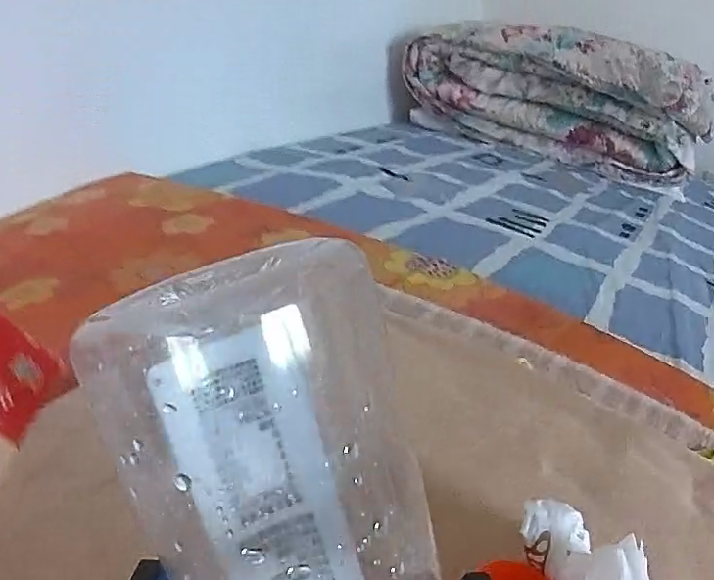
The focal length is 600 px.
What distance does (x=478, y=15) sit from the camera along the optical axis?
1742 mm

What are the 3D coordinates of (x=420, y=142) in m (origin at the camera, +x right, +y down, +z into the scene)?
(0.145, -0.338, 1.344)

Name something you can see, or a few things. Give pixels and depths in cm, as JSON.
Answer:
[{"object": "bottle", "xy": [285, 522], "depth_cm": 9.4}]

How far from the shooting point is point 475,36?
4.359ft

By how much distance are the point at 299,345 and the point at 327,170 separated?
98.9cm

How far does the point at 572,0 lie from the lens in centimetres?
160.5

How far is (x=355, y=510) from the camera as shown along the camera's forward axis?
3.92 inches

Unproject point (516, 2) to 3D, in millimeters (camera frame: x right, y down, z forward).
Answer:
(500, -919, 1701)

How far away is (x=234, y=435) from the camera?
90 millimetres

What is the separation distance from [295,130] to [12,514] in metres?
1.091

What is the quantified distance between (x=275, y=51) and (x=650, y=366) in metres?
0.940

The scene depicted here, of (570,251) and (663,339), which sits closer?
(663,339)

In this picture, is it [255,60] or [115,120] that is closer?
[115,120]

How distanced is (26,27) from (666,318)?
0.943 m

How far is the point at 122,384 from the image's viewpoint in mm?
87

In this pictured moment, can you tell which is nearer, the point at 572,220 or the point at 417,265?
the point at 417,265

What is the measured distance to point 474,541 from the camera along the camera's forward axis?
12.36 inches

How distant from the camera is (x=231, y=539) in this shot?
3.61 inches
